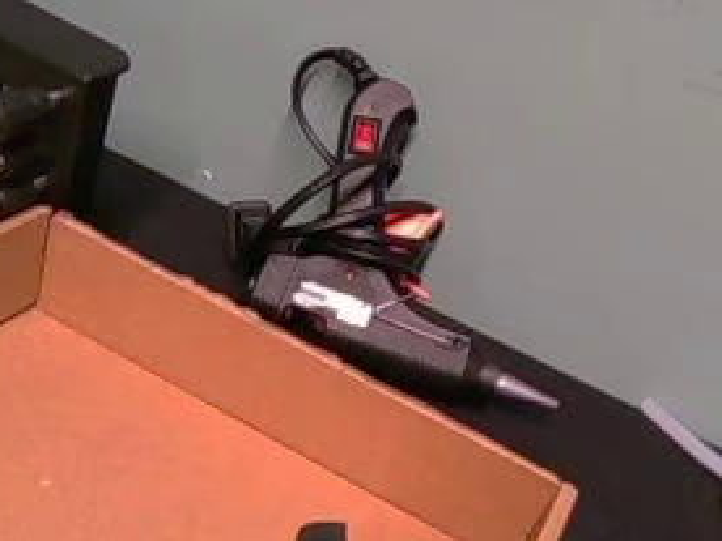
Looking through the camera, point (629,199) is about 0.392 m away.
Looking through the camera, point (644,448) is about 0.407 m away.
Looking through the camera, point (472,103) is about 0.407 m away.
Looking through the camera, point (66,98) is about 0.349 m away.
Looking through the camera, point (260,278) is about 0.393 m away.
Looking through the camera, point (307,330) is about 0.401 m away.
